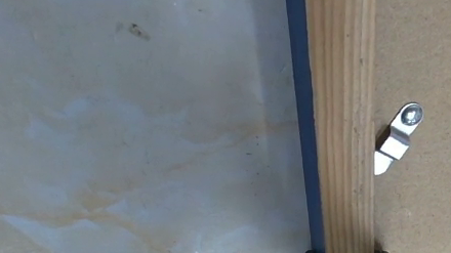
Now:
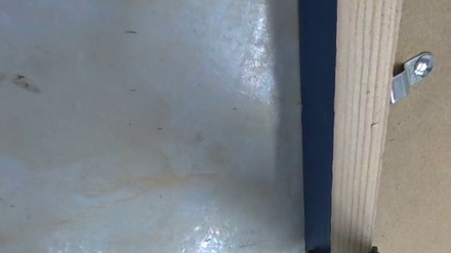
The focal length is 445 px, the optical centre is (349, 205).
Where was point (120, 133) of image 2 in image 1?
[218, 78]
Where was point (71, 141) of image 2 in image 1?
[177, 87]
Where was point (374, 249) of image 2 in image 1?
moved
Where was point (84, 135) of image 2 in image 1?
[188, 81]
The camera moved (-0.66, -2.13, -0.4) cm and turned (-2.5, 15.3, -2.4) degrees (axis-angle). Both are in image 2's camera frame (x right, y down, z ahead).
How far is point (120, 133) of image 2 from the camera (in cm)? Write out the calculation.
Same point in image 1: (218, 78)
Lens distortion: small
Corrected for the turn = (218, 78) rotated by (2.5, -15.3, 2.4) degrees = (78, 30)
Shift in y = 30 - 133 = -103 px
Pixels from centre = 30 - 205 = -175 px
Depth = (focal length * move down - pixels from centre * move ahead) / shift = (445 * (-2.13) - (-175) * (-0.4)) / (-103) = (-947.85 - 70) / (-103) = -1017.85 / (-103) = 9.9 cm
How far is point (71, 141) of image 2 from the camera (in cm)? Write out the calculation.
Same point in image 1: (177, 87)
Lens distortion: small
Corrected for the turn = (177, 87) rotated by (2.5, -15.3, 2.4) degrees = (23, 34)
Shift in y = 34 - 141 = -107 px
Pixels from centre = 34 - 205 = -171 px
Depth = (focal length * move down - pixels from centre * move ahead) / shift = (445 * (-2.13) - (-171) * (-0.4)) / (-107) = (-947.85 - 68.4) / (-107) = -1016.25 / (-107) = 9.5 cm
